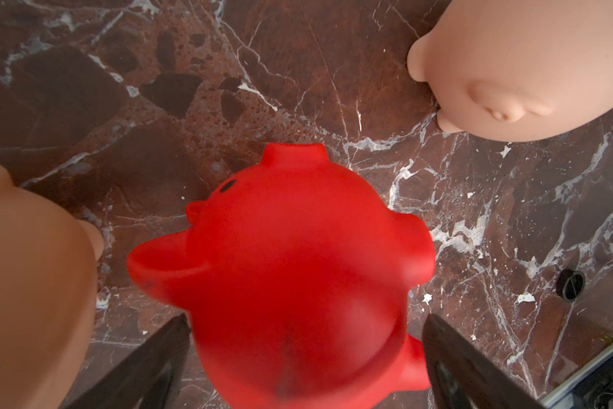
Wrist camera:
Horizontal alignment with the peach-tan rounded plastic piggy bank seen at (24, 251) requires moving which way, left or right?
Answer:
left
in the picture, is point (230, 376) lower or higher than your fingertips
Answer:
lower
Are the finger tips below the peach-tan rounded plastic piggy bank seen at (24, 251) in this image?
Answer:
yes
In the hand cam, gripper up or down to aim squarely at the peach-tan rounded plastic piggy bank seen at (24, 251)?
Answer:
up
